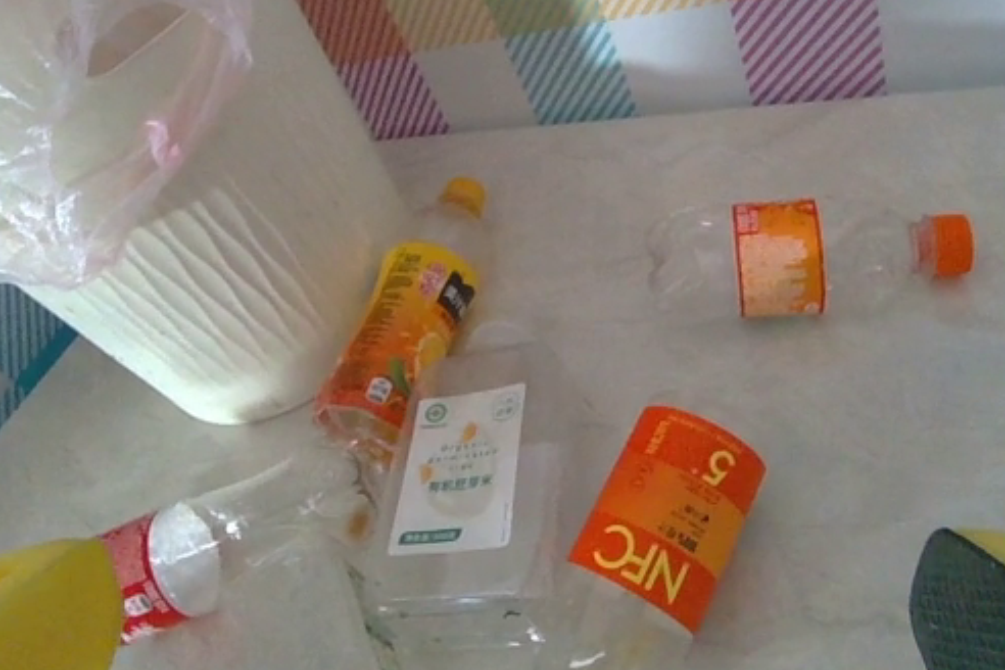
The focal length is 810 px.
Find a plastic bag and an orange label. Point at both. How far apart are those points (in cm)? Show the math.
Plastic bag: at (52, 62), depth ≈ 34.1 cm
Orange label: at (660, 536), depth ≈ 31.0 cm
Difference in the image plane ≈ 31.9 cm
Depth difference = 34.1 - 31.0 = 3.1 cm
Distance = √(difference in the image plane² + depth difference²) = √(31.9² + 3.1²) = 32.1 cm
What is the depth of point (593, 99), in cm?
62.1
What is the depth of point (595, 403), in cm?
43.9
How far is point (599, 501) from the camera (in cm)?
33.3
